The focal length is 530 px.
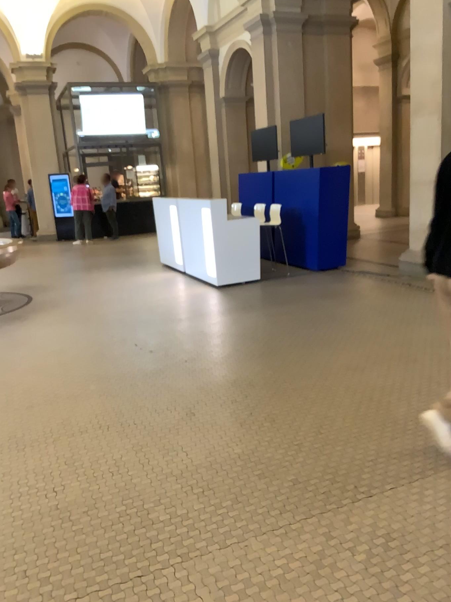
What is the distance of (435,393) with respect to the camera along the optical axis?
336 centimetres

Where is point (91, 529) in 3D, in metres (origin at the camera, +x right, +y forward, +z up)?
(-0.57, 2.27, -0.97)

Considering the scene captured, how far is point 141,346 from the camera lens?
15.6ft

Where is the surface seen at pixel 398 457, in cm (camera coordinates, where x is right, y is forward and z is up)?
(86, 265, -78)

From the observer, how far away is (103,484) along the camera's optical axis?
2596mm

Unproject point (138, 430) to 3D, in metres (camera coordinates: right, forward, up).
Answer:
(-0.51, 3.14, -0.76)

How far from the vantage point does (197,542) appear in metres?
2.15

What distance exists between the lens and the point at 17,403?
3.68 m

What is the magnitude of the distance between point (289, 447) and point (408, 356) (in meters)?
1.62

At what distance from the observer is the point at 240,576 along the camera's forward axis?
195 cm

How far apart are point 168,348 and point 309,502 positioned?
2.49 metres

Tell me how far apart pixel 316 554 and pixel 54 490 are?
1301 mm

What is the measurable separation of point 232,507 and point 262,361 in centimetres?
189

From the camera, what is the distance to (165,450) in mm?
2891

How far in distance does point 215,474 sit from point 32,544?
865 millimetres

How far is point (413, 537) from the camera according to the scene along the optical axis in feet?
6.88

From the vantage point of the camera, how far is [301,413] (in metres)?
3.23

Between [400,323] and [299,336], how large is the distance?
94cm
